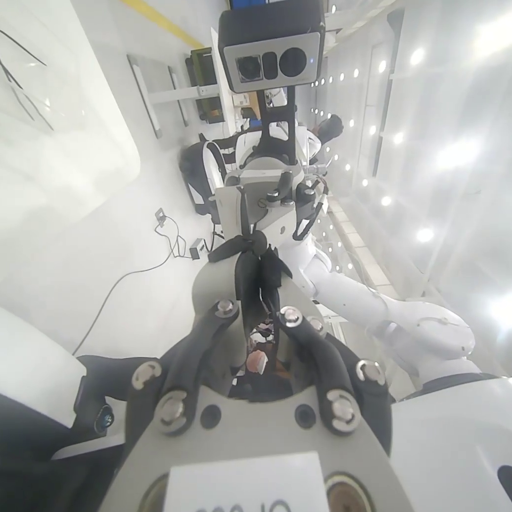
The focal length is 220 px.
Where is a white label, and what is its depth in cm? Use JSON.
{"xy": [246, 487], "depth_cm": 4.6}
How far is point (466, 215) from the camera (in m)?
3.44
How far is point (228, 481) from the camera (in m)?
0.05
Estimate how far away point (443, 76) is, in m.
3.50
